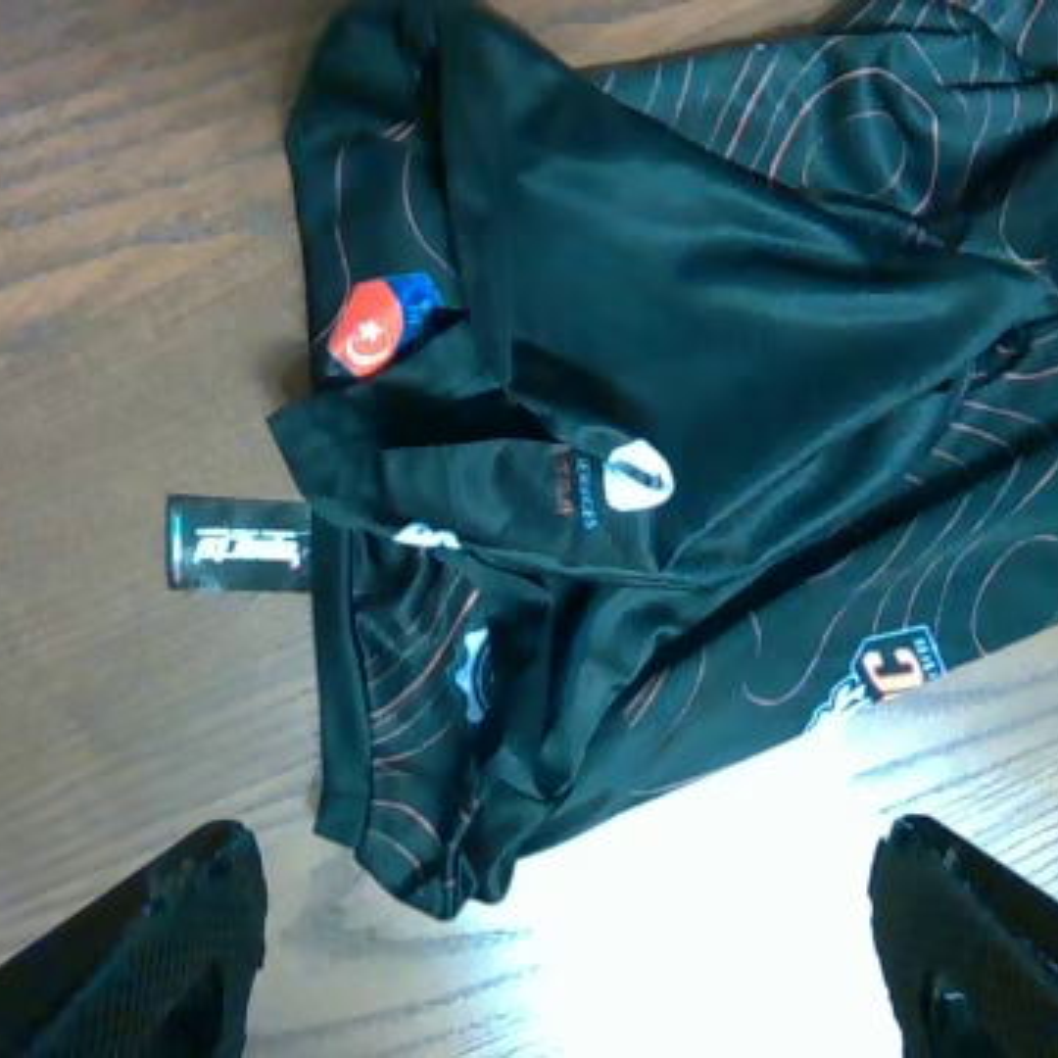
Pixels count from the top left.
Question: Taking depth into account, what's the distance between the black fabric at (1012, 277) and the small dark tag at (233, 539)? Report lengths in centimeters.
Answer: Roughly 26.2 centimeters

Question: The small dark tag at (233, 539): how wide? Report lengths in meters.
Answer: Roughly 0.029 meters

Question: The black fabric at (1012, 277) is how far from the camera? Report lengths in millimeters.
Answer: Roughly 297 millimeters

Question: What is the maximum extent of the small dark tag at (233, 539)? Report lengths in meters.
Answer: Roughly 0.045 meters

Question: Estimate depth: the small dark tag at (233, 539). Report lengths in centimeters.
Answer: Roughly 31.3 centimeters

